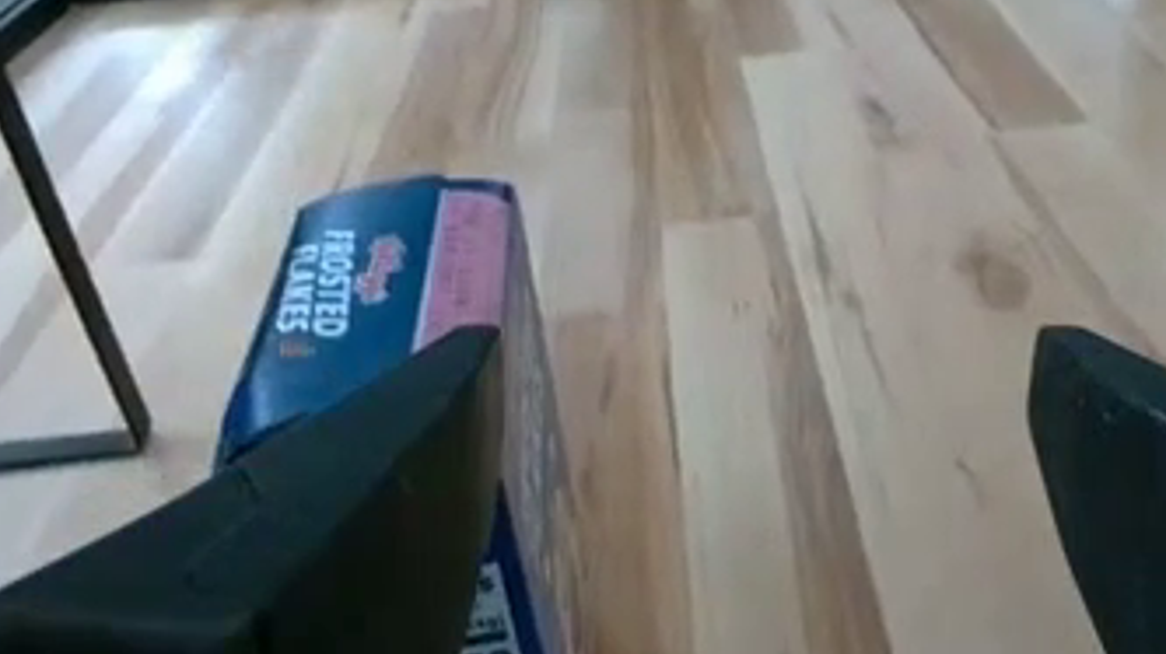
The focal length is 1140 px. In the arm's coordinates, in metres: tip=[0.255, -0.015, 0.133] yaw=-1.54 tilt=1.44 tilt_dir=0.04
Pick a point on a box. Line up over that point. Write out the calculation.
Box: pixel (344, 302)
Spot straight below the gripper: below the image
Gap right in the image: about -0.063 m
Gap up in the image: about 0.056 m
Image right, in the arm's axes = (cos(yaw), sin(yaw)) = (cos(-1.54), sin(-1.54)) = (0.031, -1.000)
Image up, in the arm's axes = (-sin(yaw), cos(yaw)) = (1.000, 0.031)
Move = gap right * image right + gap up * image up = -0.063 * (0.031, -1.000) + 0.056 * (1.000, 0.031) = (0.054, 0.065) m
Target = tip + move = (0.255, -0.015) + (0.054, 0.065) = (0.309, 0.050) m
Length of the move = sqrt(0.054^2 + 0.065^2) = 0.085 m
Lined up before moving (within 0.02 m)? 0.085 >= 0.02, so no
